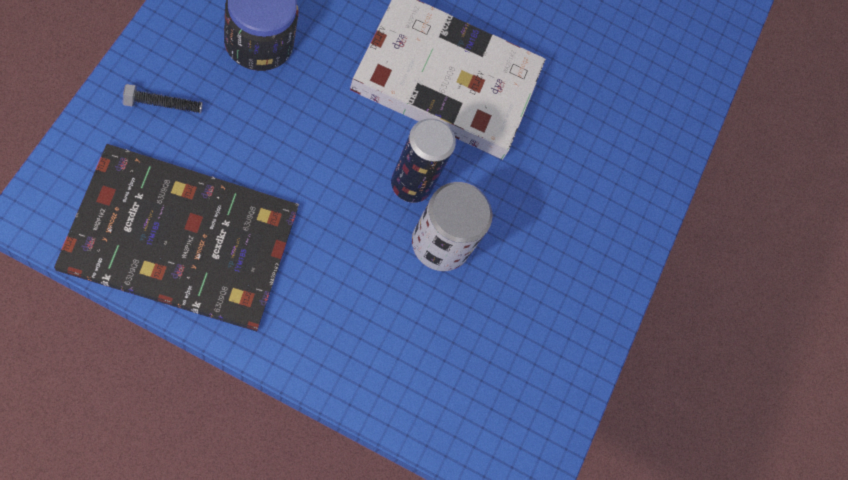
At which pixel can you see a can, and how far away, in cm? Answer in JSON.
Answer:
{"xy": [422, 160], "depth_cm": 114.2}

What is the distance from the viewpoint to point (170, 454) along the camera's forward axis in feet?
5.725

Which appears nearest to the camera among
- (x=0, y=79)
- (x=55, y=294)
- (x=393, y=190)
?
(x=393, y=190)

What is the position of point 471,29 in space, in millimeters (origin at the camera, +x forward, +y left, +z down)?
(1327, -62, -275)

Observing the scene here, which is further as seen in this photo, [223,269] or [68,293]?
[68,293]

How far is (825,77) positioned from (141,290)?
1.744 m

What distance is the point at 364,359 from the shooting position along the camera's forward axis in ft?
3.866

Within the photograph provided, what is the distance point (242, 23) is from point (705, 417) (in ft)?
4.053

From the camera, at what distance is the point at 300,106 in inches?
50.11

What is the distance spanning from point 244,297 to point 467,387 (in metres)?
0.279

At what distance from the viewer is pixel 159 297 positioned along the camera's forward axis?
1.141 m

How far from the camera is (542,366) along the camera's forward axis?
1219mm

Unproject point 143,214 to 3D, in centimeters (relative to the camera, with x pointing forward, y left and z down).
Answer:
(117.0, 32.3, -2.9)

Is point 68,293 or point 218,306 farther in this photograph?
point 68,293

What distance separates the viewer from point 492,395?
3.918 ft

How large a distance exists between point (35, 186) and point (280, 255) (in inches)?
11.48

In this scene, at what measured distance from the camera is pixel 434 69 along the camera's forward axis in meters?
1.295

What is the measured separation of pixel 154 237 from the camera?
1164mm
